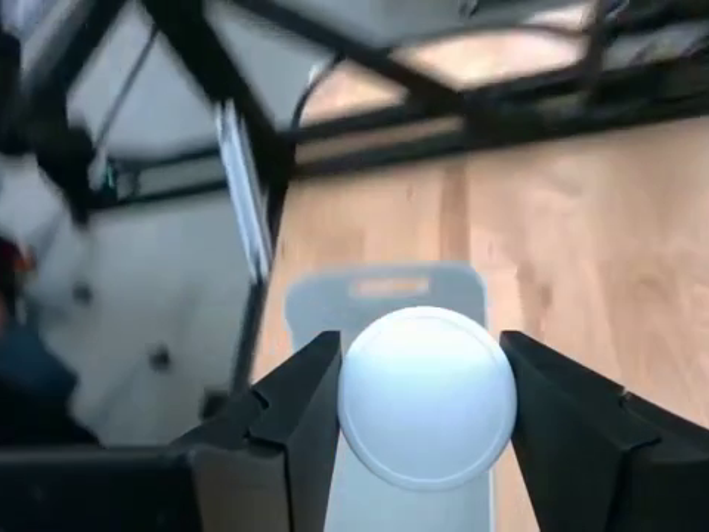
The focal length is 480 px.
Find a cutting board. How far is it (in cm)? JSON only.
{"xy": [383, 291], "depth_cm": 31.2}
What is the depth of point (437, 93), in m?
0.402
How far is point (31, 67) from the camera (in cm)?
46.6
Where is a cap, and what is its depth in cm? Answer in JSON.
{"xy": [429, 399], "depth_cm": 9.1}
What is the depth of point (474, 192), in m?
0.426
